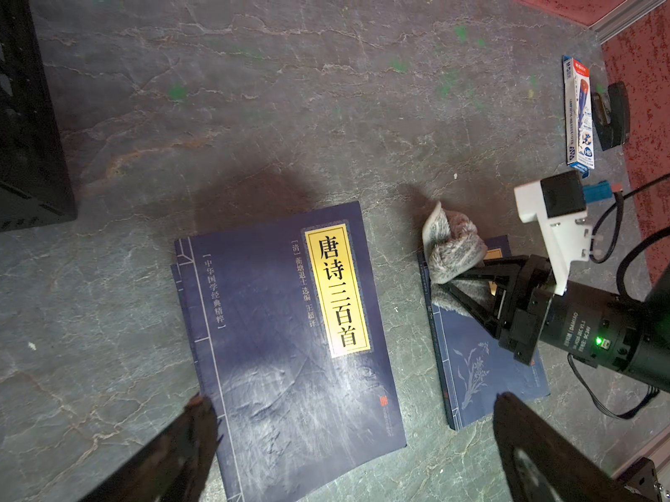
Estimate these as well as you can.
<question>How long would a straight line from the thin dark-blue book located at (x=488, y=370) to the fuzzy grey cloth located at (x=453, y=252) be?</question>
<answer>Roughly 15.1 centimeters in a straight line.</answer>
<question>Taking 34 centimeters as the threshold, is the surface at (x=34, y=413) beyond it from the camera?</question>
<answer>nope</answer>
<question>What is the depth value of the fuzzy grey cloth located at (x=453, y=252)?</question>
<answer>It's about 26.9 centimeters away.</answer>
<question>Estimate how far the surface at (x=46, y=177) lies from the surface at (x=664, y=78) in the physical scene.</question>
<answer>approx 90.4 centimeters</answer>
